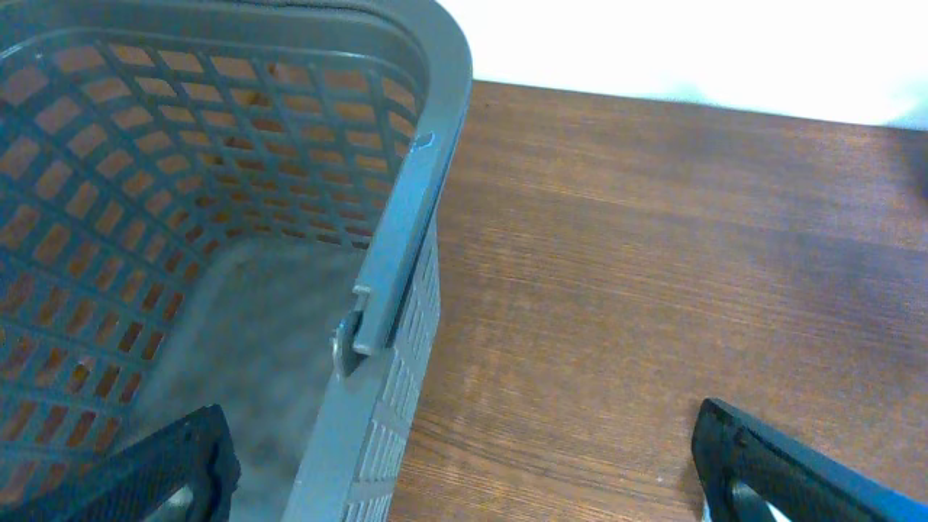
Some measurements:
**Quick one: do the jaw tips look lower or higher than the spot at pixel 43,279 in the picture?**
lower

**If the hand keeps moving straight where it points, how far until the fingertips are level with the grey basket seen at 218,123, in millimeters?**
280

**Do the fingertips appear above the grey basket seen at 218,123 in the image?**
no

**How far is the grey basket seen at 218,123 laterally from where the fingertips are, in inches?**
7.1 left

